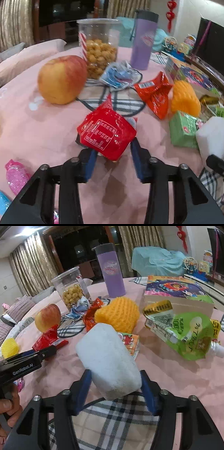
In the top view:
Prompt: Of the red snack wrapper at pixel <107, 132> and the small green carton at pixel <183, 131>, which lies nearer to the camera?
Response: the red snack wrapper

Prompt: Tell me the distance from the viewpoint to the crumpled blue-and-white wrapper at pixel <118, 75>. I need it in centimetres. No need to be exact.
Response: 20 cm

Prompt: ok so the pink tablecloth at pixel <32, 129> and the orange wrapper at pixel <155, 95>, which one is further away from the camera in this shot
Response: the orange wrapper

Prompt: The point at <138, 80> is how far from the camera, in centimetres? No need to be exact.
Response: 25 cm

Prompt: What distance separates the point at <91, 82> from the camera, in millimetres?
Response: 226 mm

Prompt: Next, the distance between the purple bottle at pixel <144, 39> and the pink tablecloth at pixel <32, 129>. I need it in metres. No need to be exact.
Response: 0.32 m

